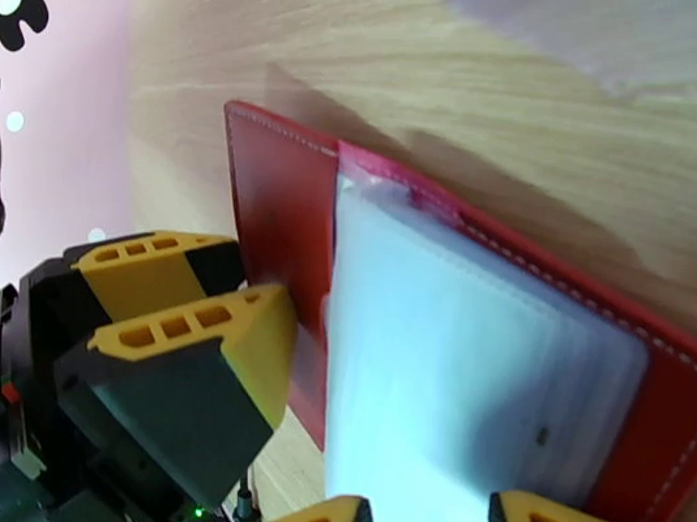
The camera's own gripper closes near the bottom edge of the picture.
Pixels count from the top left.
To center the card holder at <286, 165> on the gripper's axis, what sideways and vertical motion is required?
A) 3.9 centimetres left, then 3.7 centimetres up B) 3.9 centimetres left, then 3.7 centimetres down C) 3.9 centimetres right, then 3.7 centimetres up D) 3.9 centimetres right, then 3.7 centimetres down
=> A
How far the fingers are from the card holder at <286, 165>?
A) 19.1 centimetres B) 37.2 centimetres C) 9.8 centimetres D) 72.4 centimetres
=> C
